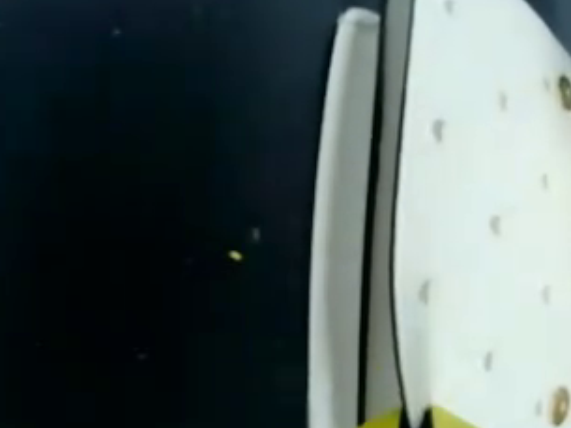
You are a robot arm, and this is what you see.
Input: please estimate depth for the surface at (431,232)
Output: 10.7 centimeters
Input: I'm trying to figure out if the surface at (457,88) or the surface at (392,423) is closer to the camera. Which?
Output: the surface at (392,423)
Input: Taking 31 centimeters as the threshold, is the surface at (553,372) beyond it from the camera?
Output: no
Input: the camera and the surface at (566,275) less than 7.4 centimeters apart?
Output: no
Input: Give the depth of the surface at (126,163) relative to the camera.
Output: 12.8 centimeters
